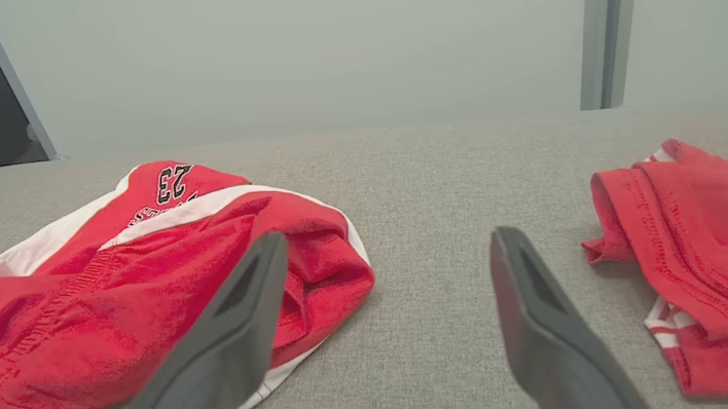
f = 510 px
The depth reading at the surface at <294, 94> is 86.1 cm.
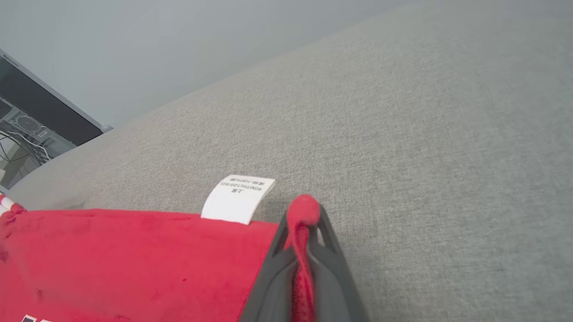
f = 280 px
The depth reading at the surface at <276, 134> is 20.7 cm.
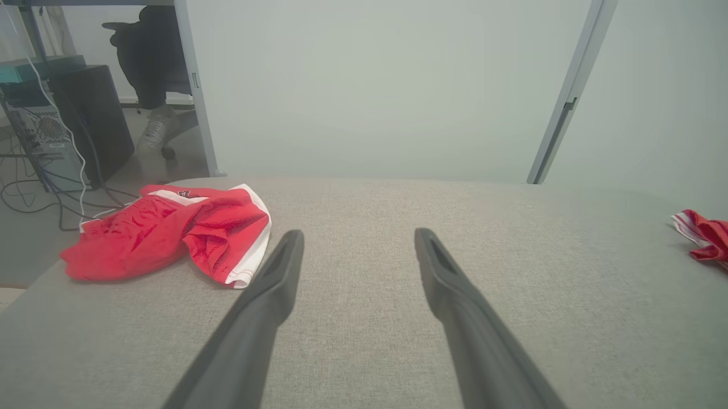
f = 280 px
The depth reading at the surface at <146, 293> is 27.0 cm.
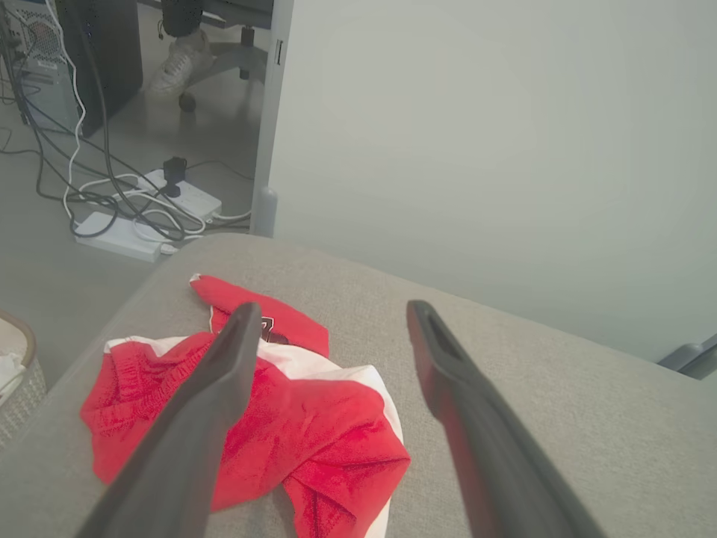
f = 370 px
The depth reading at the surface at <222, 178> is 125.2 cm.
